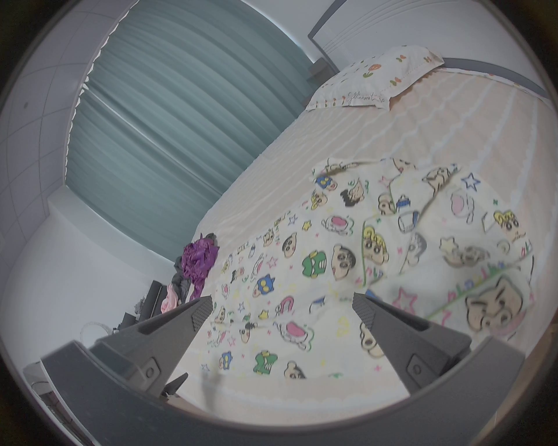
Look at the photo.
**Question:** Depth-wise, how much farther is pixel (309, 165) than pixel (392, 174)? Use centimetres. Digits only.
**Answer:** 24.5

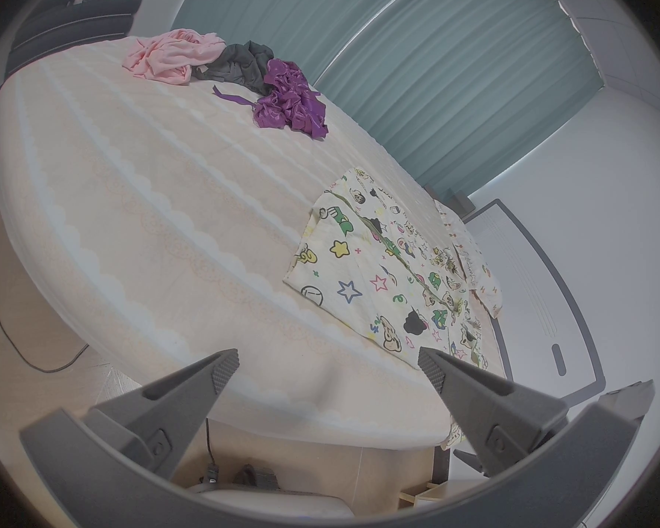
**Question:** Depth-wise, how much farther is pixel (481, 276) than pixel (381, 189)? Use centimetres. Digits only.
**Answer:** 21.4

